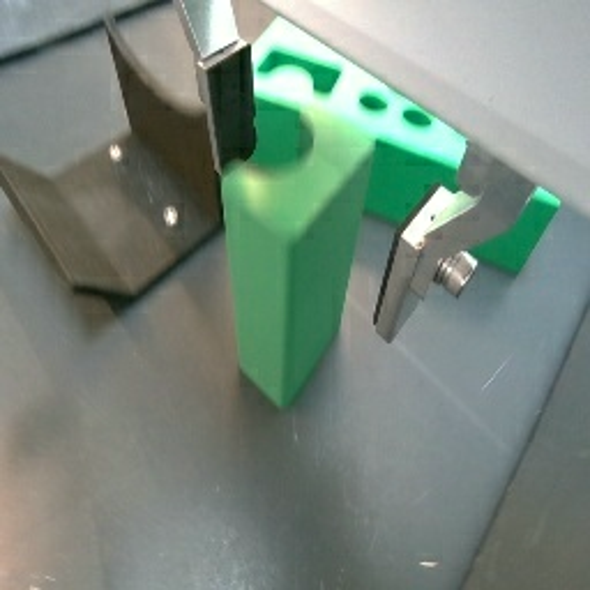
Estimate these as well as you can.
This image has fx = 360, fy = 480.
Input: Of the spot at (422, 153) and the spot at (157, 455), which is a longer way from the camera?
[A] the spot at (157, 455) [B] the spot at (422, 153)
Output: B
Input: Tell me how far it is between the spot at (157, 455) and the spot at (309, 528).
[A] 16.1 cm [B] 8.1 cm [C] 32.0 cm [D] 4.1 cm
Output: B
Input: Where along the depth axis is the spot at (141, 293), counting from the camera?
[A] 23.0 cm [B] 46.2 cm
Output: A
